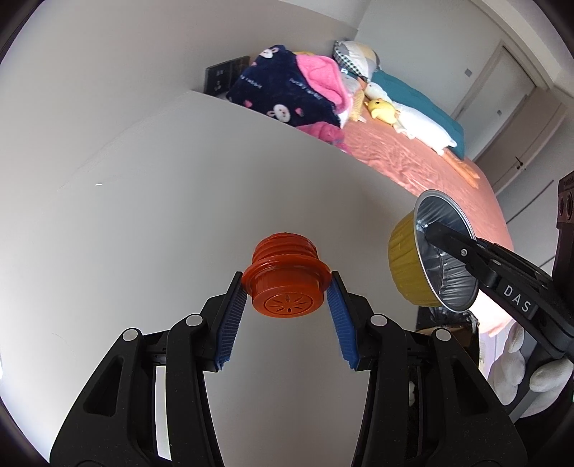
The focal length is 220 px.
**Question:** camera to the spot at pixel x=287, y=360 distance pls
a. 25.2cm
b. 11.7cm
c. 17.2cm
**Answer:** c.

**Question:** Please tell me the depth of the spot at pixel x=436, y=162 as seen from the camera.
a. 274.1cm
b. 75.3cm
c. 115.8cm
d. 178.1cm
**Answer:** c.

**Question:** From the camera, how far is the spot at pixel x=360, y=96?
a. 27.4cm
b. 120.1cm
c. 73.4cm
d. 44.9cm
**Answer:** b.

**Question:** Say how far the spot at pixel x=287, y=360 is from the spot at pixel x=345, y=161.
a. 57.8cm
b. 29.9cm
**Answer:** b.

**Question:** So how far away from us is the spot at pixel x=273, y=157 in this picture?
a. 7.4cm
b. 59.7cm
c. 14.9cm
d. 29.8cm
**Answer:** d.

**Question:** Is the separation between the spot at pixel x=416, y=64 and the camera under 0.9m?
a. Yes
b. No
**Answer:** b.

